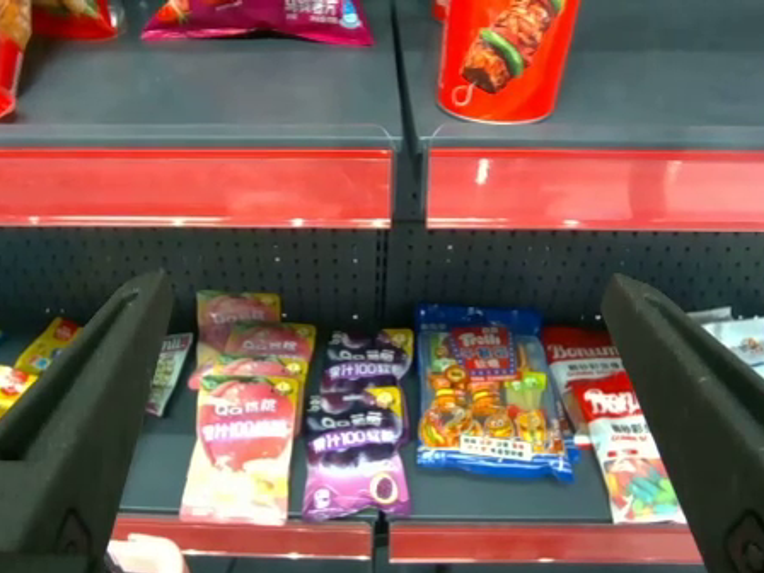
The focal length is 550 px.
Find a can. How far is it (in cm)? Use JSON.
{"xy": [507, 34], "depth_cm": 26.5}
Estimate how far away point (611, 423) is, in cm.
60.0
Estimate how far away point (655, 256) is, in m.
0.683
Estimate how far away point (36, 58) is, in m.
0.383
